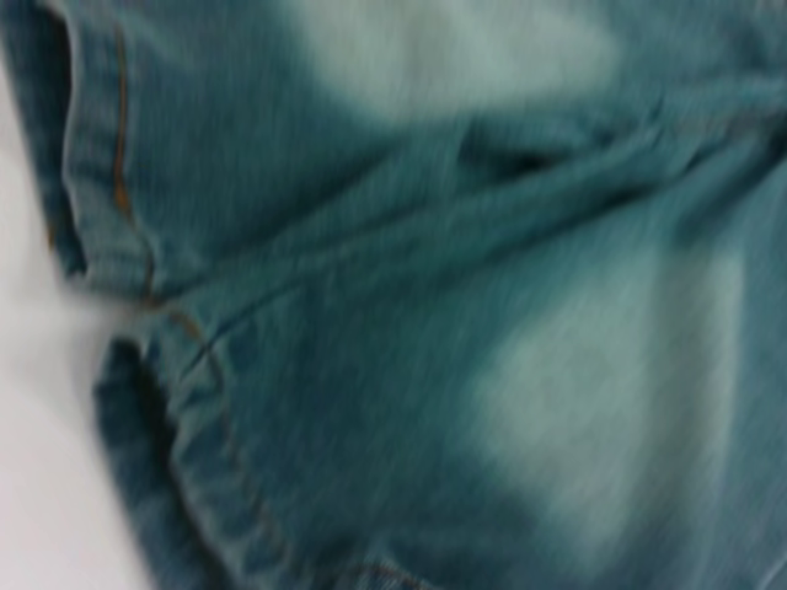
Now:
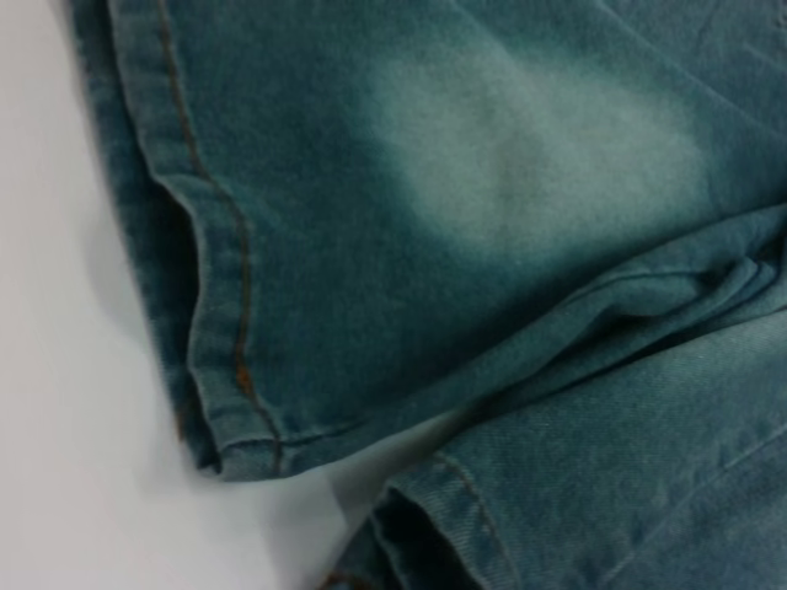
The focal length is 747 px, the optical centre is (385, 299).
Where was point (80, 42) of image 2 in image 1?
out of view
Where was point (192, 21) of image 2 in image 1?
out of view
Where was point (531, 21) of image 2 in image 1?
out of view
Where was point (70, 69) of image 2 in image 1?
out of view
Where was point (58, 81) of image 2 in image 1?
out of view
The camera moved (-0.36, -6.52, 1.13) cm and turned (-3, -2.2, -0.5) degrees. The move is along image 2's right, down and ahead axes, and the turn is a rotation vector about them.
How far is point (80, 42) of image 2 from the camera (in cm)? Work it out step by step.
In image 1: out of view, so can't triangulate
Depth by eye: about 22.8 cm
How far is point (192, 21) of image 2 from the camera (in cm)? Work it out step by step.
In image 1: out of view, so can't triangulate
Depth by eye: about 24.6 cm
